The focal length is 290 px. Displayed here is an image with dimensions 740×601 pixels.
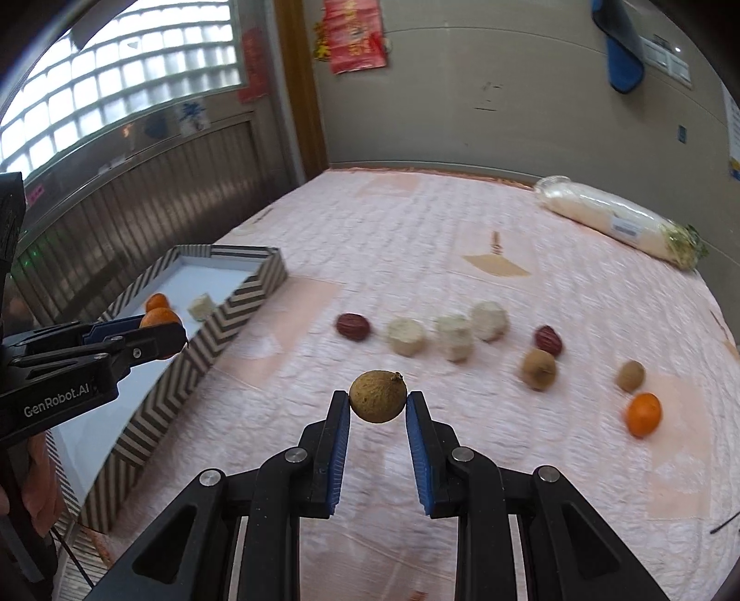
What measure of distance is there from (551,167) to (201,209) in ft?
2.691

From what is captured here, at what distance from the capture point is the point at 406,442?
0.529ft

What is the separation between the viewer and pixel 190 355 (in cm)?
19.5

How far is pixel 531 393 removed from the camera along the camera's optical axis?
0.171 metres

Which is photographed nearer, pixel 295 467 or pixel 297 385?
pixel 295 467

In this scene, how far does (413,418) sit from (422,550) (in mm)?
83

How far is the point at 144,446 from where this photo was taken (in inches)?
5.99

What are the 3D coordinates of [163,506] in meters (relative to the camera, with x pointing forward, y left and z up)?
(0.129, 0.147, -0.126)

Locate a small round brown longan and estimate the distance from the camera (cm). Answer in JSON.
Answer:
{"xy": [378, 396], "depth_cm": 11.4}

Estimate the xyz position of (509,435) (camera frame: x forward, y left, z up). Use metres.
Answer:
(0.153, -0.086, -0.067)

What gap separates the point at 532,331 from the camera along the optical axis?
0.211 meters

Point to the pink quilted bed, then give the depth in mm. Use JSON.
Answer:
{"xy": [416, 241], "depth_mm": 327}

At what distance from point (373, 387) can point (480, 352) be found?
0.118 meters

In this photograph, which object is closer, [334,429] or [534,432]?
[334,429]

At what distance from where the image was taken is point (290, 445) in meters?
0.165

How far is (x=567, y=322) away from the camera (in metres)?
0.213

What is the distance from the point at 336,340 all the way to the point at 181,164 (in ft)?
1.702

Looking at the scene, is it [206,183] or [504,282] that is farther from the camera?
[206,183]

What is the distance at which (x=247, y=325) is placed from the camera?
0.825 ft
